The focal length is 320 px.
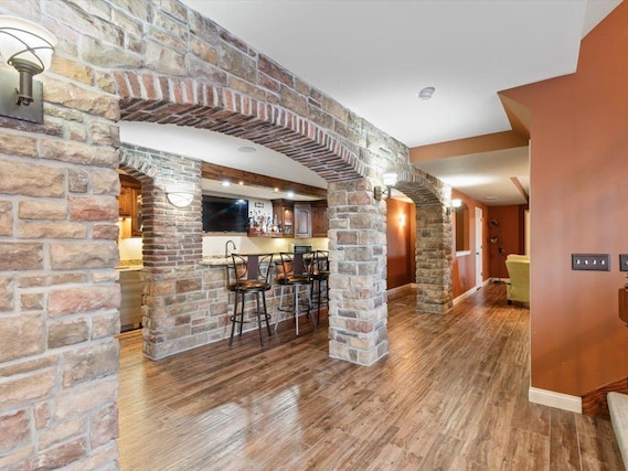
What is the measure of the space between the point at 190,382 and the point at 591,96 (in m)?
4.05

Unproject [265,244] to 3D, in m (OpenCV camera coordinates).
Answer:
(-1.19, 0.22, 8.11)

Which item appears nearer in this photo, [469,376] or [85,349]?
[85,349]

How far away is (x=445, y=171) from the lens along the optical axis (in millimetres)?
4771

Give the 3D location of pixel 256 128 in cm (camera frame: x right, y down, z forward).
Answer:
(-40, -76, 232)

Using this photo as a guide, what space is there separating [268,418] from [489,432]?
1.54m

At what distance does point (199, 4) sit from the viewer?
1.76 m

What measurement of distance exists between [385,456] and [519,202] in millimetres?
8755

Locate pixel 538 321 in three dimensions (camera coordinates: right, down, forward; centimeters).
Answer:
(178, 68, 251)

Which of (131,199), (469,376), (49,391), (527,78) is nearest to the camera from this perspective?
(49,391)

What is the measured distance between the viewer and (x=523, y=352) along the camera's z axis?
11.8 ft

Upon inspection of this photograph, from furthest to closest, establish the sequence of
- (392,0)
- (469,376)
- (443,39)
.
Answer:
(469,376) > (443,39) > (392,0)

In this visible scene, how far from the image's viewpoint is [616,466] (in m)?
1.79

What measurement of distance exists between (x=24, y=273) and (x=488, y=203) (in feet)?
32.3

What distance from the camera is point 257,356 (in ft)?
12.0

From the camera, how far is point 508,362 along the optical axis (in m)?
3.34

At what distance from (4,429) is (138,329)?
4240mm

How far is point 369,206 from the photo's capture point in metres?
3.35

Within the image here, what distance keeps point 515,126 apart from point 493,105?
567 millimetres

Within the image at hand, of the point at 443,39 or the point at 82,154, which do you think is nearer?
the point at 82,154

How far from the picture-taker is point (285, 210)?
321 inches

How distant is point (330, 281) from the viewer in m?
3.56

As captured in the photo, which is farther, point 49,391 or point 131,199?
point 131,199
